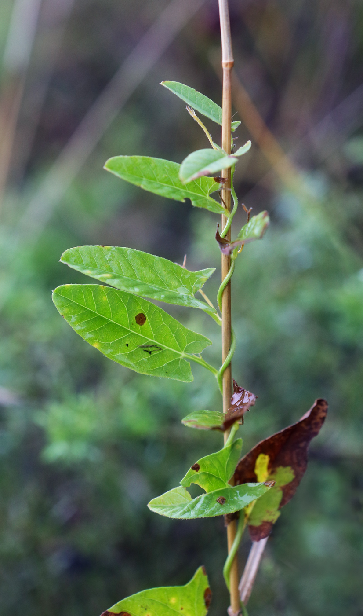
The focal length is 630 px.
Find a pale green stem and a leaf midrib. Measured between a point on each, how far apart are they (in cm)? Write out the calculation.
Pale green stem: pixel (234, 547), depth ≈ 16.3 cm
Leaf midrib: pixel (127, 328), depth ≈ 15.8 cm
Gap in the image plane ≈ 6.3 cm
Depth gap = 16.3 - 15.8 = 0.5 cm
Straight-line distance = sqrt(gap in the image plane^2 + depth gap^2) = sqrt(6.3^2 + 0.5^2) = 6.3 cm
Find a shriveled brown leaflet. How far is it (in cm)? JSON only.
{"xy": [284, 456], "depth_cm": 17.4}
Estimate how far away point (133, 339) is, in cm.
15.8
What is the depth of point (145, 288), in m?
0.15
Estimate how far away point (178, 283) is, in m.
0.16
